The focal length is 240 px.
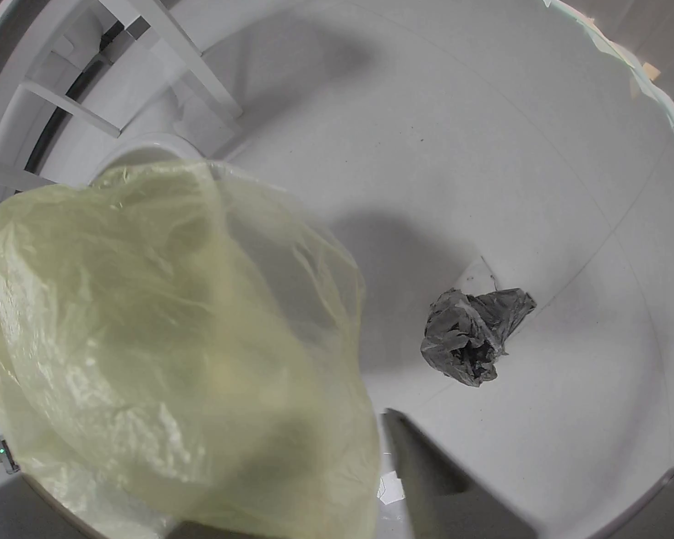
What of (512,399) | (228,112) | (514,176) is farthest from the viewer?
(228,112)

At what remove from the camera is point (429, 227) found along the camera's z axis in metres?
0.318

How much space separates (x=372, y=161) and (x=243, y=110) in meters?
0.295

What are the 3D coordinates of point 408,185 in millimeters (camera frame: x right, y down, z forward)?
(104, -124, 332)

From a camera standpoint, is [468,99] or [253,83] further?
[253,83]

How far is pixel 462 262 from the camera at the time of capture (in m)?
0.303

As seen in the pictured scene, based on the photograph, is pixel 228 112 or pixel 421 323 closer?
pixel 421 323

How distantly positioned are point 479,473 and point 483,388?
15.2 cm

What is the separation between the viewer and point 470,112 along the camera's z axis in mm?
327

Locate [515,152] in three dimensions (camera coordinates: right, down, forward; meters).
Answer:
(0.284, -0.195, 0.305)

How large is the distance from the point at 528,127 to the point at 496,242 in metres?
0.234

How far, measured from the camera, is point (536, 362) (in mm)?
260

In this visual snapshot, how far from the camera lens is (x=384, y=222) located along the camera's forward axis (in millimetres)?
332

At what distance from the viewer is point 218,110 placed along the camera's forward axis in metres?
0.431

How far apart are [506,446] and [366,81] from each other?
65.5cm

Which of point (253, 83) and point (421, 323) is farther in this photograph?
point (253, 83)

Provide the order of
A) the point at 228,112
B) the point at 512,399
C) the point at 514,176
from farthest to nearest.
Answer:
the point at 228,112 → the point at 514,176 → the point at 512,399

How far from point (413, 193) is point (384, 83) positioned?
8.98 inches

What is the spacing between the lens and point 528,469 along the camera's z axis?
232 millimetres

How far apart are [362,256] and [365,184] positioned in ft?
0.358

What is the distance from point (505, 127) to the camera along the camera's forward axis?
313mm

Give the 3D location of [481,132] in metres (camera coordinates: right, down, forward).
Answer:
(0.231, -0.227, 0.320)

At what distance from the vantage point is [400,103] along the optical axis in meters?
0.352
